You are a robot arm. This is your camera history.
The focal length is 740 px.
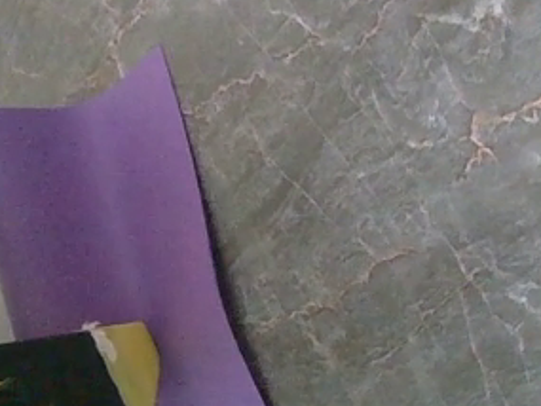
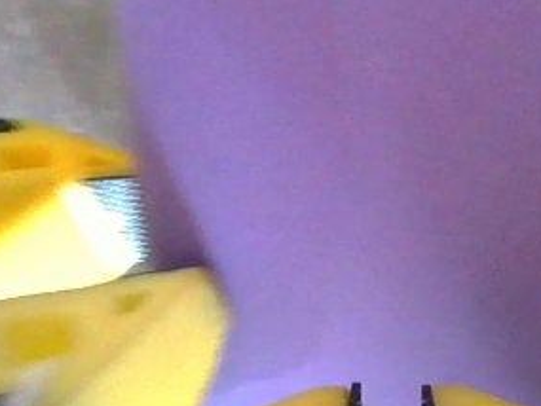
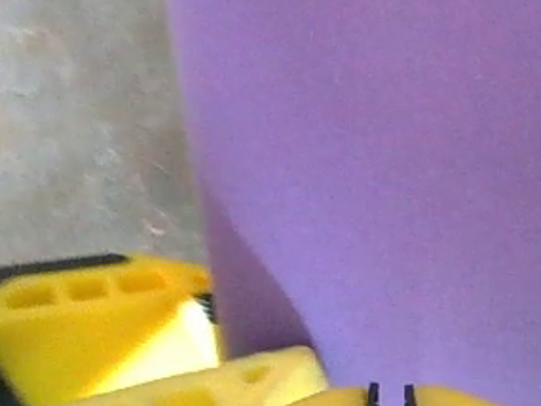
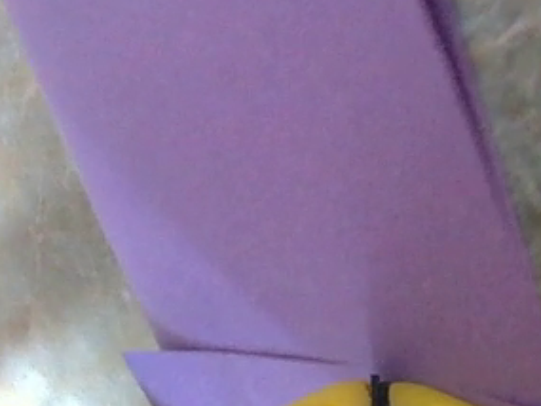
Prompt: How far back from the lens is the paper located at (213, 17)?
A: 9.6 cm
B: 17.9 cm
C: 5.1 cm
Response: A: 9.6 cm

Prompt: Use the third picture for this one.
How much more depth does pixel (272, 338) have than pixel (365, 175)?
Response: 2.1 cm

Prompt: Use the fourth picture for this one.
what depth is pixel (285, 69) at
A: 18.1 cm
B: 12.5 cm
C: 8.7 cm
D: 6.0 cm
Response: C: 8.7 cm

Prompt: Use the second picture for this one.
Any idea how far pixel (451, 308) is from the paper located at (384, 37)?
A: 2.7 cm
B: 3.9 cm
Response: B: 3.9 cm

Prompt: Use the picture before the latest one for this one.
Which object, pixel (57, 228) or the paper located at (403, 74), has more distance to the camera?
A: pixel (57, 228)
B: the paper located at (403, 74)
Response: A: pixel (57, 228)

